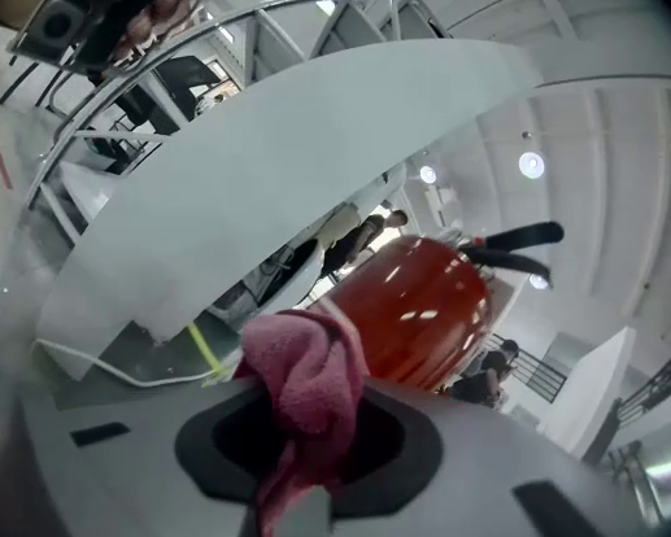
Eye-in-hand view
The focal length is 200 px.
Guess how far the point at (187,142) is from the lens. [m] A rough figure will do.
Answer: The camera is 0.23 m from the point at (187,142).
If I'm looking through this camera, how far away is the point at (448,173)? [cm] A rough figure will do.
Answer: 518 cm or so.
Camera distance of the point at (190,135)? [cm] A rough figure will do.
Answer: The camera is 23 cm from the point at (190,135).
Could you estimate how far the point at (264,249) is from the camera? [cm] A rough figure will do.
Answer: It's 33 cm away.
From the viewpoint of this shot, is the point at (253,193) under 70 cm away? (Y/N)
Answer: Y.
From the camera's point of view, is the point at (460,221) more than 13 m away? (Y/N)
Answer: N.
